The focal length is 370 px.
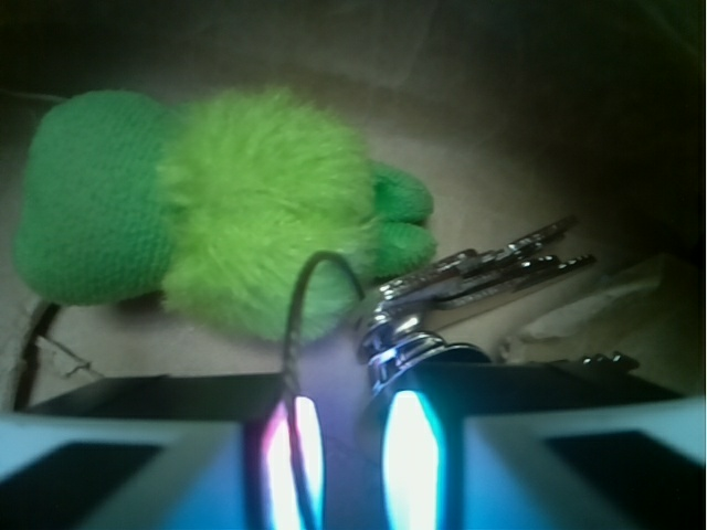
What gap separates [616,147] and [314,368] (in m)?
0.087

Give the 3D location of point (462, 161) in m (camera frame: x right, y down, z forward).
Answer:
(0.030, -0.026, 0.086)

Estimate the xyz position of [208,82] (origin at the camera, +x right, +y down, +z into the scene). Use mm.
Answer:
(-31, -45, 85)

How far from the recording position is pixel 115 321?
0.254 ft

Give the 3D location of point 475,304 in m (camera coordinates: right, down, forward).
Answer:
(0.030, 0.007, 0.078)

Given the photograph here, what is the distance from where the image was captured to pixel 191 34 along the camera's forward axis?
0.081 metres

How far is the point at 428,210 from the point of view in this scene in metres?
0.075

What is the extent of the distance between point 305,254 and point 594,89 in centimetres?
7.3

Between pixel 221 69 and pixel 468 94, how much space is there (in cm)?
5.8

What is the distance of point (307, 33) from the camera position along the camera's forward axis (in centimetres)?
7.9

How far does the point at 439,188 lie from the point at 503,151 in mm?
18

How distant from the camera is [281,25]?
7.8cm

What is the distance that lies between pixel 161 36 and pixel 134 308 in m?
0.064

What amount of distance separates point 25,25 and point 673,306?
0.174 m

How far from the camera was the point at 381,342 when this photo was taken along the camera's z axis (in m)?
0.073

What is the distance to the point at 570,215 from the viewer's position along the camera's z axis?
8.4 centimetres

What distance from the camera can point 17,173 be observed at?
0.080 meters

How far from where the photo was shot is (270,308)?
5.6 cm
